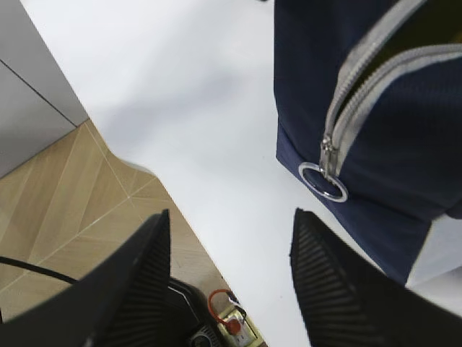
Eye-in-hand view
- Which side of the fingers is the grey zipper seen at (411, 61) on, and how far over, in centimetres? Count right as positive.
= 5.6
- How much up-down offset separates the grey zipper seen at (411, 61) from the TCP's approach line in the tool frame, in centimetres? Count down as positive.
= -5.6
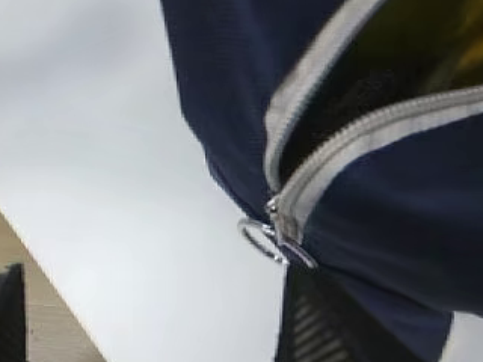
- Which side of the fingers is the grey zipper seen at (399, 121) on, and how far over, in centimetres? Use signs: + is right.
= 5.1
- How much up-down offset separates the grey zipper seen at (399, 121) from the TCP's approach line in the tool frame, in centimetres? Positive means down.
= -2.0
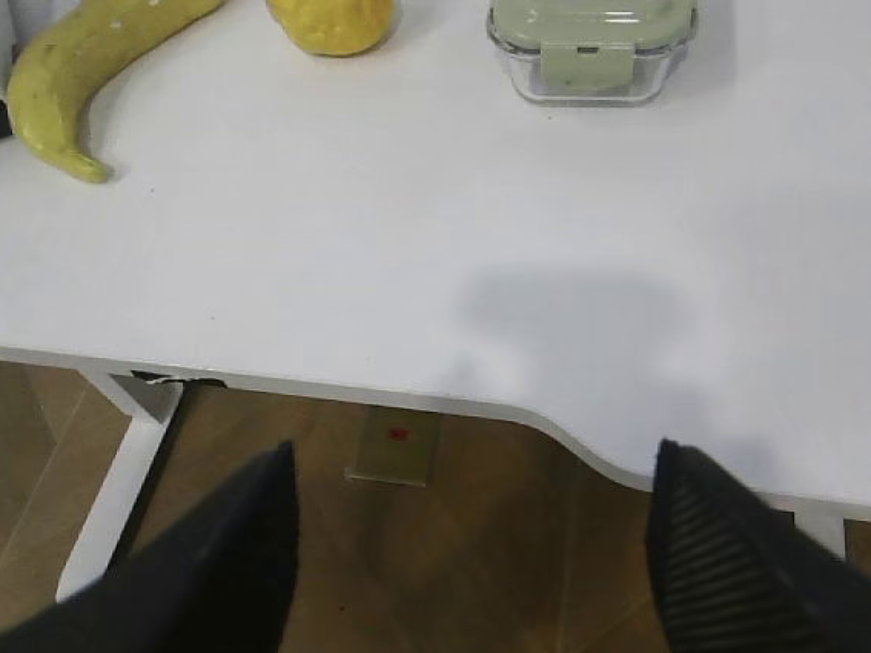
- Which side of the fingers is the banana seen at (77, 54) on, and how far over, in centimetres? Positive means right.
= -22.4
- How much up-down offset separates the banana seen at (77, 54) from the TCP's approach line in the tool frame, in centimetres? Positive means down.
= -4.1
